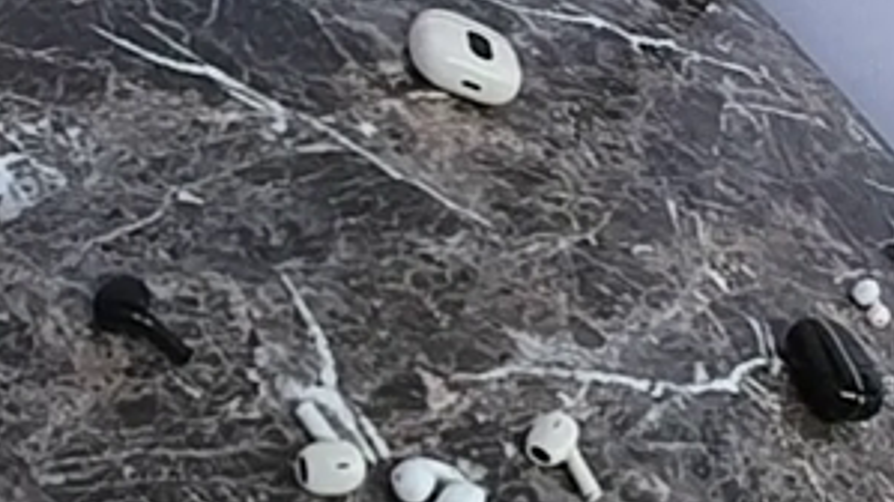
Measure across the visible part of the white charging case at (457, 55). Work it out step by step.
Actual size ≈ 5.5 cm
Edge pixels: (409, 31), (519, 86)
Size in pixels = sqrt((519 - 409)^2 + (86 - 31)^2) = 123 px
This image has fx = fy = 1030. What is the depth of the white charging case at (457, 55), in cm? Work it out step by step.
Depth = focal length * actual size / size in pixels = 1030 * 5.5 / 123 = 46.1 cm
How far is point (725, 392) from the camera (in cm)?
40.3
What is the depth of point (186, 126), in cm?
35.4
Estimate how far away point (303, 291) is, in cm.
32.6
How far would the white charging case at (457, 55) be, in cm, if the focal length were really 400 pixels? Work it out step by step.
Depth = focal length * actual size / size in pixels = 400 * 5.5 / 123 = 17.9 cm
